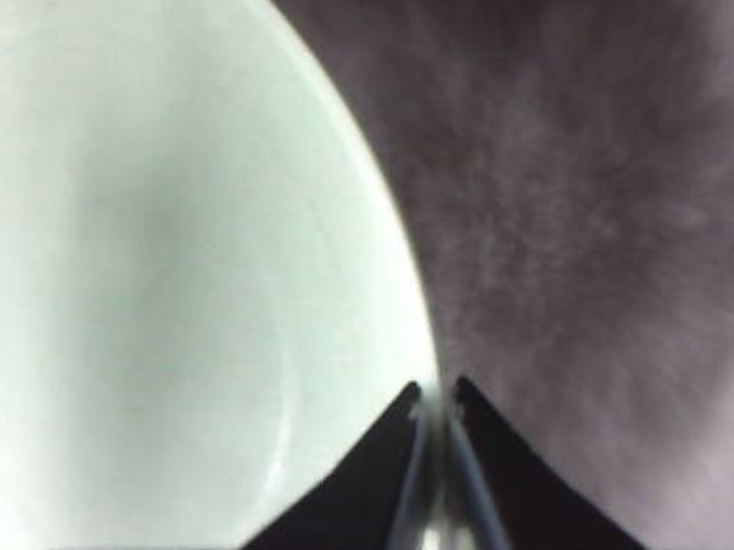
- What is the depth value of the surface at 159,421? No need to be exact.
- Maybe 8 in.
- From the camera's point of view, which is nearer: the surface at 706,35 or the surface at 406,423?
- The surface at 406,423 is the nearer one.
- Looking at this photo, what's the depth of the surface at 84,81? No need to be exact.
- About 7 in from the camera.
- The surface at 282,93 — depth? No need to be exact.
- The camera is 6 in from the surface at 282,93.
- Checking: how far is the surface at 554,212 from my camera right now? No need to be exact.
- 7 in, roughly.
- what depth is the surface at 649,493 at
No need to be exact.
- About 7 in.
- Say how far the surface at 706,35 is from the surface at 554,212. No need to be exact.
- About 2 in.
